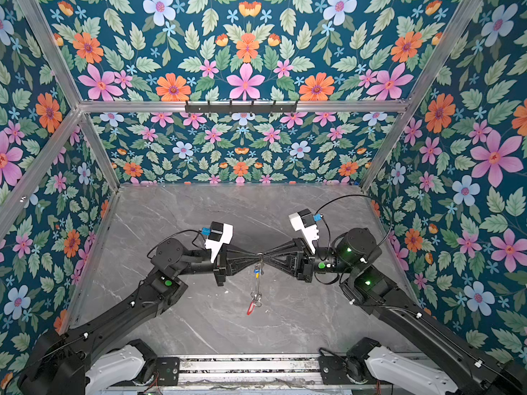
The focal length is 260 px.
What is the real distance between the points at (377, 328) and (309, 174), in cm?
68.0
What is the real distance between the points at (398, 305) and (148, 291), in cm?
49.7
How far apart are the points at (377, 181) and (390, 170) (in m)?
0.103
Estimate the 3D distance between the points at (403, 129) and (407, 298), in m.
0.763
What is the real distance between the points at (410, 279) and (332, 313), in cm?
36.7
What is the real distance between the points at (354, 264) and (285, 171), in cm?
73.4
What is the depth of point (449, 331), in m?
0.456
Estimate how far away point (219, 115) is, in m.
0.999
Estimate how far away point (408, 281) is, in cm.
98.5
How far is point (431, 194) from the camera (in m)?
0.880
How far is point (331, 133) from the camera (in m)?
1.064
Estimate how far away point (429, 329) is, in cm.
46.1
